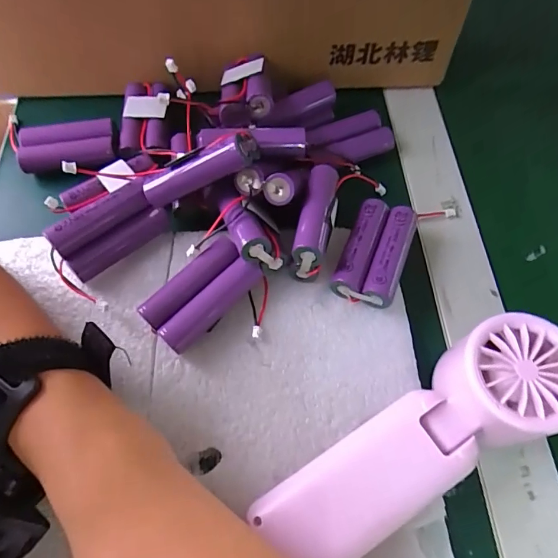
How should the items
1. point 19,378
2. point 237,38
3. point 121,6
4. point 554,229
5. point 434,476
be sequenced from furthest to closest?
point 554,229
point 237,38
point 121,6
point 434,476
point 19,378

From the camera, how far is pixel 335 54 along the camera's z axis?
12.62 inches

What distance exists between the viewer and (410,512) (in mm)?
189

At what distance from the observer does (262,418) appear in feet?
0.74

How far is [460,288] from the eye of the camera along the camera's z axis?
0.28 meters

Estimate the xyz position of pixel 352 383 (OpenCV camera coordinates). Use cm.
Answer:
(4.0, 5.7, 23.2)

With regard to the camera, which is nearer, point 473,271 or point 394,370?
point 394,370

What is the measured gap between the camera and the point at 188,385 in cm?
23.2

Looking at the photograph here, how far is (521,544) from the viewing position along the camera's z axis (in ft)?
0.69

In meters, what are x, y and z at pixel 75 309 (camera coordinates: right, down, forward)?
(-0.122, 0.018, 0.254)

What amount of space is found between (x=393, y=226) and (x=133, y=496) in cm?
19.4

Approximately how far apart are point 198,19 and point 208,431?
216 mm

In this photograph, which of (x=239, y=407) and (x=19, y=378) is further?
(x=239, y=407)

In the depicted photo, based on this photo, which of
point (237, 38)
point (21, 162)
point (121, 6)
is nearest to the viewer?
point (121, 6)

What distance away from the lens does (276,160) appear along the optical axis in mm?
275

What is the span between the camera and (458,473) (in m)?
0.19

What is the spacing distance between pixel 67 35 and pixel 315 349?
293 mm

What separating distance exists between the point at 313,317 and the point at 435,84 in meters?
0.24

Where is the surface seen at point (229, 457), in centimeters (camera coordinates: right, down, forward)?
(-2.6, 9.1, 21.7)

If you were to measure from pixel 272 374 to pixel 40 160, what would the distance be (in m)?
0.23

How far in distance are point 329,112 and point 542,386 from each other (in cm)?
22.9

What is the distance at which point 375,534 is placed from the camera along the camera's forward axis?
0.19 meters

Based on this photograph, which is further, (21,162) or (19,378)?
(21,162)
